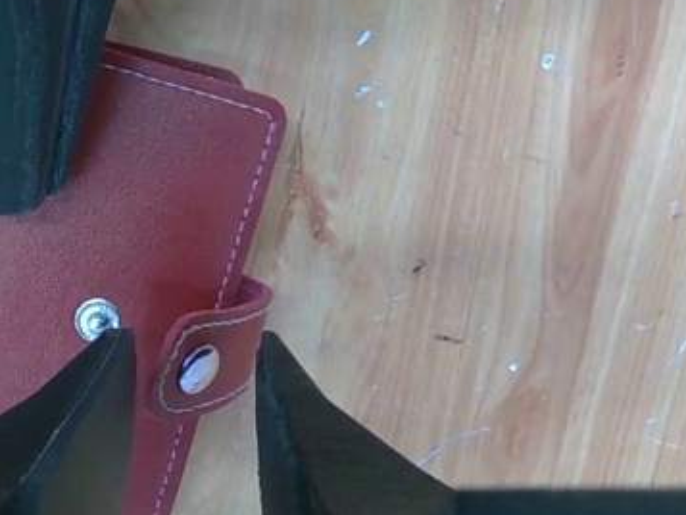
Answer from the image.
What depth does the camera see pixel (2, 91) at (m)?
0.118
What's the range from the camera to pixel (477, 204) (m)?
0.189
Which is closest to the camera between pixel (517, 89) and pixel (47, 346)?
pixel (47, 346)
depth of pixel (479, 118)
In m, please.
0.185
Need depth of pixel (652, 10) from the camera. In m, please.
0.186
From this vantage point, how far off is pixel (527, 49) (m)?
0.183
